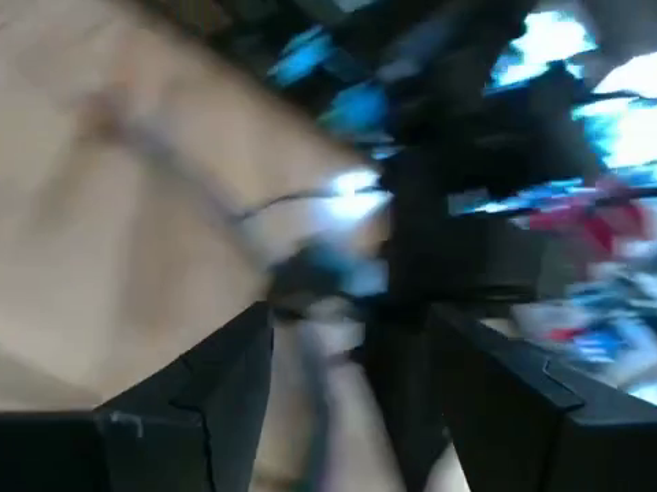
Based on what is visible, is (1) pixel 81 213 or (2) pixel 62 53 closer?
(1) pixel 81 213

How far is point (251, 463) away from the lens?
0.08 m

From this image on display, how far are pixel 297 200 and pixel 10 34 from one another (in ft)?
0.81

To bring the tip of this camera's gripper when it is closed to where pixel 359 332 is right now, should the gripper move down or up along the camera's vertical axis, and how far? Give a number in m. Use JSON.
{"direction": "down", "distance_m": 0.027}

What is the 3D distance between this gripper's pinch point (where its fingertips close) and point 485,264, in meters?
0.11

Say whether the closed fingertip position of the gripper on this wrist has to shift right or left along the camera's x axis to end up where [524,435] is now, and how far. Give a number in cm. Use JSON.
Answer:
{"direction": "right", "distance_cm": 2.3}

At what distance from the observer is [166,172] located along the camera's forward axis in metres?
0.30

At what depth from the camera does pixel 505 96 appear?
238 millimetres

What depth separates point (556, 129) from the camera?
0.23 m

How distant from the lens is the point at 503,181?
0.781 ft

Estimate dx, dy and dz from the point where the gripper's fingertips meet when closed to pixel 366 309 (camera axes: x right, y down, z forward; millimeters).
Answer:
(13, 15, 122)

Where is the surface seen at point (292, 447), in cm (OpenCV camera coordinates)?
(-1.8, 9.7, 21.2)

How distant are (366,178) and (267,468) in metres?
0.49

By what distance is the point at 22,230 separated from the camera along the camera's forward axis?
0.19 meters

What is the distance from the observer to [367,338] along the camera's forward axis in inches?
8.98

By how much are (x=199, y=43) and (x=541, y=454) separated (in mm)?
582

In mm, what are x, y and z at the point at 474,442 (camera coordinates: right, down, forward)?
(27, 36, 82)

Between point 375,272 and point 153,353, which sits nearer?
point 153,353

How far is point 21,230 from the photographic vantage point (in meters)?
0.19

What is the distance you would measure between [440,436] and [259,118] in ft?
1.32

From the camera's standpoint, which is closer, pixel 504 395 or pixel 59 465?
pixel 59 465

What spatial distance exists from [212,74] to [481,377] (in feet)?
1.66

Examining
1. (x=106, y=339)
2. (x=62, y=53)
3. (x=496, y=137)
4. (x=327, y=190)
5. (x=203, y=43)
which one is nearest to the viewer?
(x=106, y=339)

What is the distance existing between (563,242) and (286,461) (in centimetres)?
16.3

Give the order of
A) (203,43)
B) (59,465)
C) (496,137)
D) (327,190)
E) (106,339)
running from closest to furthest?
(59,465), (106,339), (496,137), (327,190), (203,43)

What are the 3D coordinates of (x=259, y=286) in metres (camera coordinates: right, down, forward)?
(-0.045, 0.026, 0.285)

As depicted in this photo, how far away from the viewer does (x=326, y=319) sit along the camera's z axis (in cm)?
23.0
